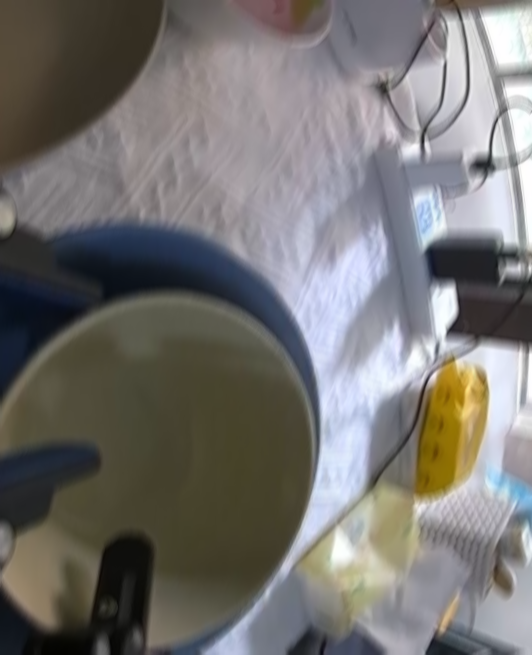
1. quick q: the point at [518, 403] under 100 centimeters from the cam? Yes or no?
no
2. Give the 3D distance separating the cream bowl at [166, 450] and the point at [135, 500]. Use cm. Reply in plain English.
Roughly 2.5 centimeters in a straight line.
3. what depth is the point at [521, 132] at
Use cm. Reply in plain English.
About 154.7 centimeters.
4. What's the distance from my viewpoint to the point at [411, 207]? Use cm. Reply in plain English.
37.2 centimeters, roughly.
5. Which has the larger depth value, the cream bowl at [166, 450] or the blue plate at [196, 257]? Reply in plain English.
The cream bowl.
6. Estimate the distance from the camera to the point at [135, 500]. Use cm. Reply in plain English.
17.2 centimeters.
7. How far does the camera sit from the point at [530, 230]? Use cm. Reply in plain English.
The point at [530, 230] sits about 169.5 centimeters away.
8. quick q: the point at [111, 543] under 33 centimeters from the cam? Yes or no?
yes
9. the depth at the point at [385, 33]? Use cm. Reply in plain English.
It's 31.7 centimeters away.
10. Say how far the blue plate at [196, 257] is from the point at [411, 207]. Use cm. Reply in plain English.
Approximately 28.5 centimeters.
